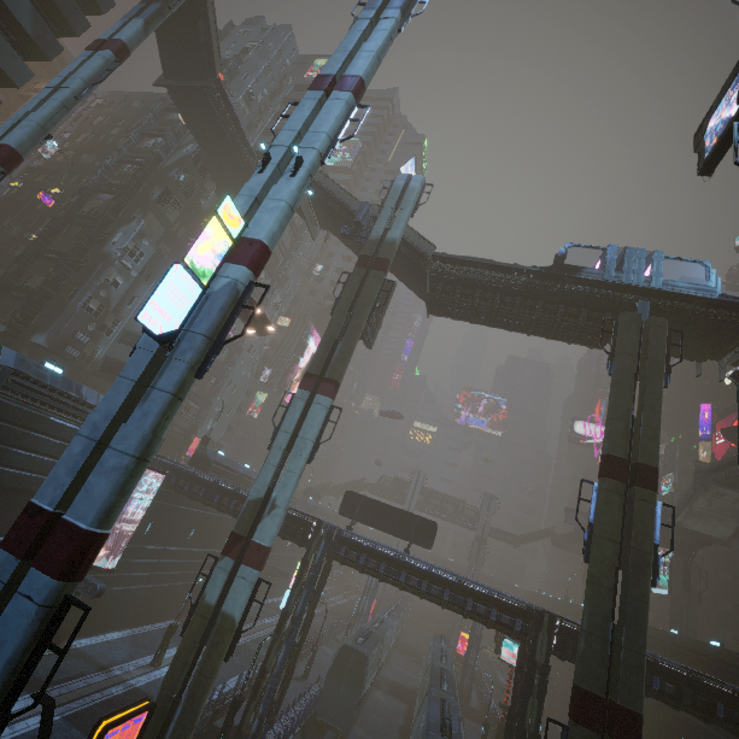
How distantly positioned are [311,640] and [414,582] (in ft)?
76.3

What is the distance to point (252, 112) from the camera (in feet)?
141

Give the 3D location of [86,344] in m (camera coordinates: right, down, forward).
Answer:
(-23.30, -2.08, 31.47)

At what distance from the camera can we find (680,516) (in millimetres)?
36901

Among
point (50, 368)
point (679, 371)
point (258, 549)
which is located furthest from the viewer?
point (679, 371)

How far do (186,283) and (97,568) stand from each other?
902 inches

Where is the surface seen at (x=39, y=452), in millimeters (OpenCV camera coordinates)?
(-17049, 4287, 19777)

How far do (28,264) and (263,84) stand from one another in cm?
3095

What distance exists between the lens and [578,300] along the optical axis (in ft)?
78.2

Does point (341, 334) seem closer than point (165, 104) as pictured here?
Yes

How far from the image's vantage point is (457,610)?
22548mm

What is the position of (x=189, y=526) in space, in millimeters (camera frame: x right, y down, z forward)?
(-15469, 13466, 33130)

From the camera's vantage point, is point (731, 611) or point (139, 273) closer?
point (139, 273)

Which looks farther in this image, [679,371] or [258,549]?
[679,371]

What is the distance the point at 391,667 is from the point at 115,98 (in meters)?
76.4

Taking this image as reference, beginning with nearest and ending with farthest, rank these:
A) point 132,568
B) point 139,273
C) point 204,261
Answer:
point 204,261 → point 132,568 → point 139,273

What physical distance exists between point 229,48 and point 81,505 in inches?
2178

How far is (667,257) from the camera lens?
23417 millimetres

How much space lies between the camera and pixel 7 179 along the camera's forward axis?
39981mm

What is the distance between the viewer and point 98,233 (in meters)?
32.0

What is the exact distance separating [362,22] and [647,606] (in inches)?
1082

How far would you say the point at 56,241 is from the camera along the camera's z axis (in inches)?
1333

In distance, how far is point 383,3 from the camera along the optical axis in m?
18.2
